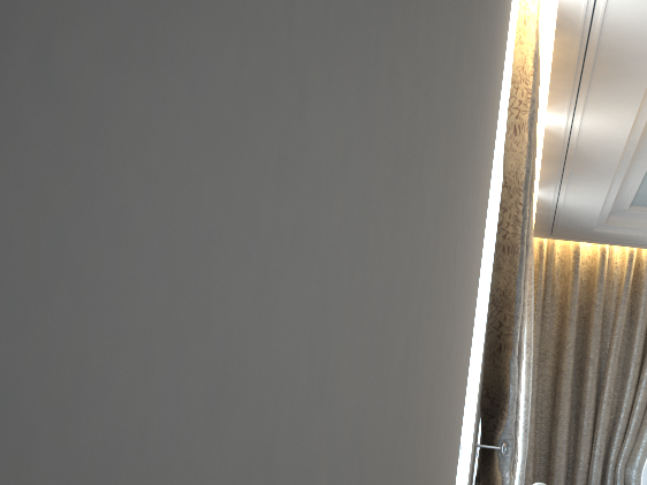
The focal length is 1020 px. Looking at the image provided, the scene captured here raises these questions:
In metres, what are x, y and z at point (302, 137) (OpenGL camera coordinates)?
(-0.02, 0.10, -0.94)

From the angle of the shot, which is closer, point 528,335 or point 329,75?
point 329,75

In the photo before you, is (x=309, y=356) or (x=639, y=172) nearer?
(x=309, y=356)

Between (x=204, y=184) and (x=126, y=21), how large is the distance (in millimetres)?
166

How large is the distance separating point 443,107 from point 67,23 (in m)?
1.75

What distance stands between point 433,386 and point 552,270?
9.98 m

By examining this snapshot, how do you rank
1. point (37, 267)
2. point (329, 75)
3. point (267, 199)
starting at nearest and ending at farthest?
point (37, 267) → point (267, 199) → point (329, 75)

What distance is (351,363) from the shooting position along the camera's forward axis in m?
1.34

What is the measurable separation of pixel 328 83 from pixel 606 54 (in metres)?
5.98

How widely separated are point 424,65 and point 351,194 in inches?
24.6

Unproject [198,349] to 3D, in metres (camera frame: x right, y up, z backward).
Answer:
(-0.09, -0.07, -0.71)

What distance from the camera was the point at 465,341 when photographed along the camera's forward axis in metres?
3.98

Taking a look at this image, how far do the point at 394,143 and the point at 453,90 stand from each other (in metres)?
0.87

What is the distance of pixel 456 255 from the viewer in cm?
300

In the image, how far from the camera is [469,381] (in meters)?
5.83

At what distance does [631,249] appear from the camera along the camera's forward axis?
1213 cm

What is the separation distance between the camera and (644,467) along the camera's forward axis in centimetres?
1141

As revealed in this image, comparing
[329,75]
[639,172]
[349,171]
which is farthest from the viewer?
[639,172]

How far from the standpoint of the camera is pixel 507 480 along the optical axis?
6.17 meters

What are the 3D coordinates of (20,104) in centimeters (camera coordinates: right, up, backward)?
(-13, 6, -44)

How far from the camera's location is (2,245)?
0.44 metres

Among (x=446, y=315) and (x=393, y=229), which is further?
(x=446, y=315)

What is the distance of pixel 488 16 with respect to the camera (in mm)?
3292
